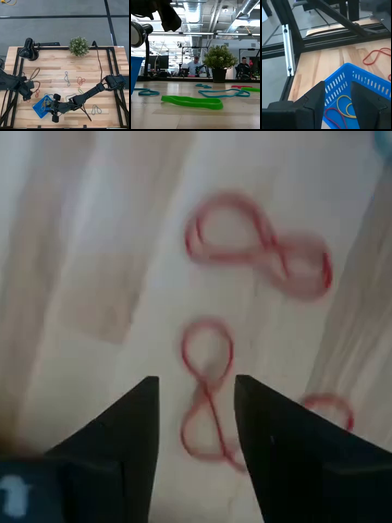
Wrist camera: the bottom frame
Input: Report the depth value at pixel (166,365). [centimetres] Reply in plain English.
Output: The camera is separated from pixel (166,365) by 18.5 centimetres.
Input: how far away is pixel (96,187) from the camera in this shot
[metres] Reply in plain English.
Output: The depth of pixel (96,187) is 0.168 metres.
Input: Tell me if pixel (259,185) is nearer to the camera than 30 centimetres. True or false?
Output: True
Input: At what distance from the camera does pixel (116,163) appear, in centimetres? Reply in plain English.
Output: Measured from the camera, pixel (116,163) is 16.7 centimetres away.
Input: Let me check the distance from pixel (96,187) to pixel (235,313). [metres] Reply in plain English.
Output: The direct distance between pixel (96,187) and pixel (235,313) works out to 0.092 metres.
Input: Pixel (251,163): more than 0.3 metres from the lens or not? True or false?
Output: False
